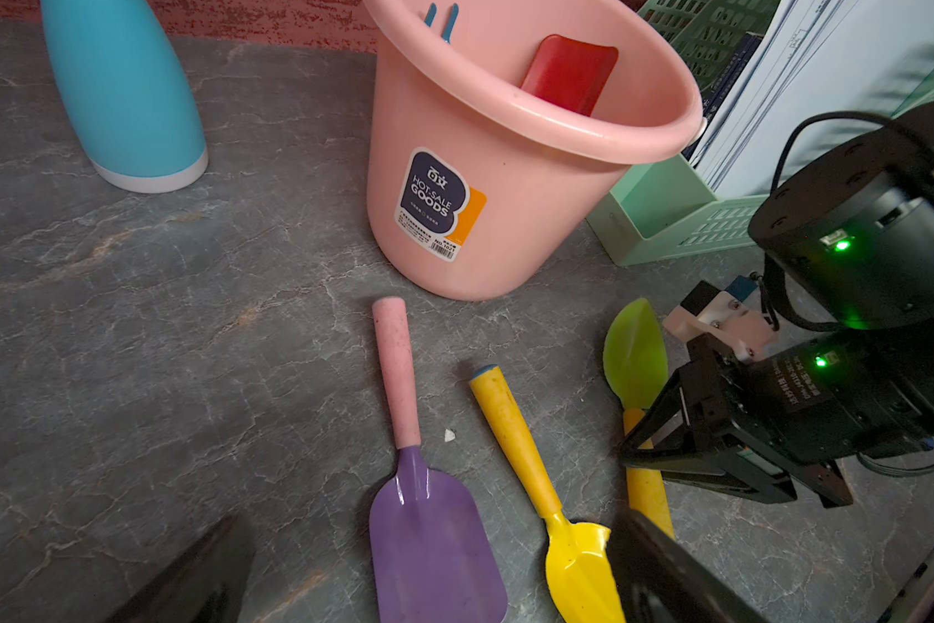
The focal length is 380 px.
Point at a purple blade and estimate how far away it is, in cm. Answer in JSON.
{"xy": [440, 588], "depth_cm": 21.5}
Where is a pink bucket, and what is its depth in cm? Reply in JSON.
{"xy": [492, 169], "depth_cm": 20.5}
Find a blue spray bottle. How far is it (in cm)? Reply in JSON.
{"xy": [118, 72], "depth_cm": 23.8}
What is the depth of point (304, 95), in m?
0.418
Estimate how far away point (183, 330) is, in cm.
25.8
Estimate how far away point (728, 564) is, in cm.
28.6
